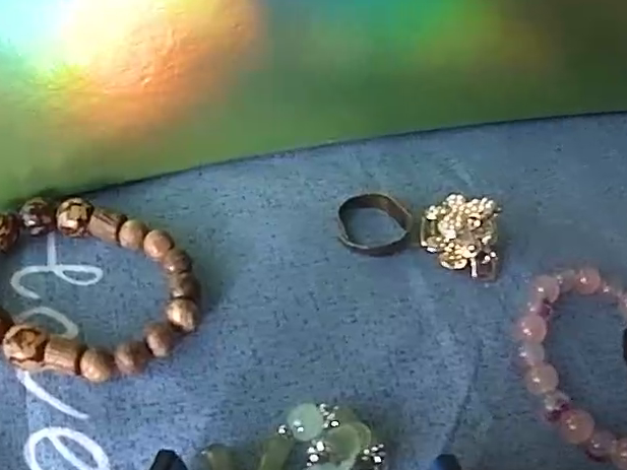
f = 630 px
Question: Which edge of the photo, left or right, is the gold flower brooch farther from?
Options: left | right
Answer: left

Question: Moving the gold flower brooch which way, right or left, would make it less off-centre in the picture?
Options: left | right
Answer: left

